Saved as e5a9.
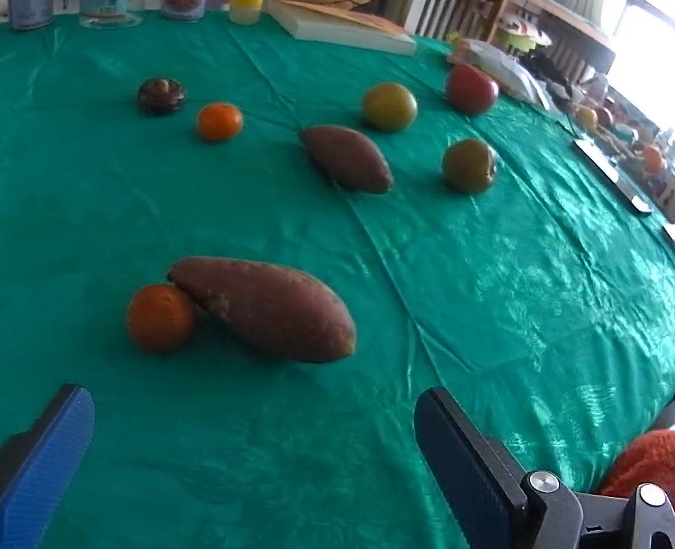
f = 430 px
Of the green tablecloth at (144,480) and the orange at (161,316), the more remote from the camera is the orange.
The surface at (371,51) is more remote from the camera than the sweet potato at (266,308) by 40.1cm.
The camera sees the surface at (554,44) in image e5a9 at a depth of 280.1cm.
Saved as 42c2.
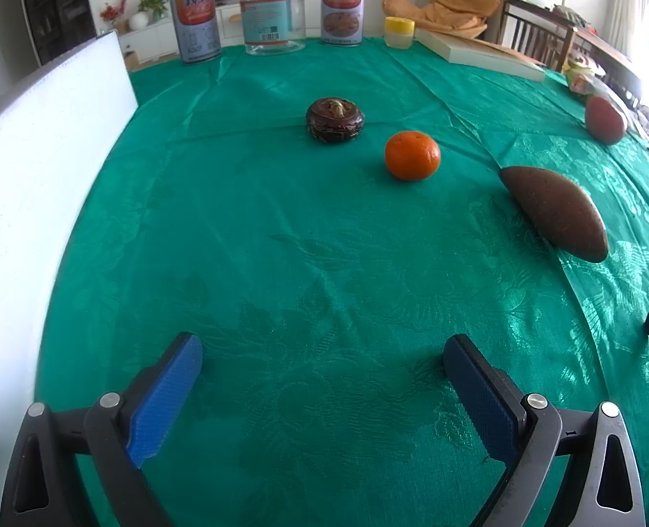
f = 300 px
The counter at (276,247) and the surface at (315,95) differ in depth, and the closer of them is the counter at (276,247).
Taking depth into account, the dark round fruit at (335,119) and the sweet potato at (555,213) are 15.1cm apart.
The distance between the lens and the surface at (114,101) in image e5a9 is 31.8cm.
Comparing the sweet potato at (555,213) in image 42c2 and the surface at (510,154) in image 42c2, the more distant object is the surface at (510,154) in image 42c2.
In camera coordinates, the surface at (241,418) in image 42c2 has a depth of 10.0cm.
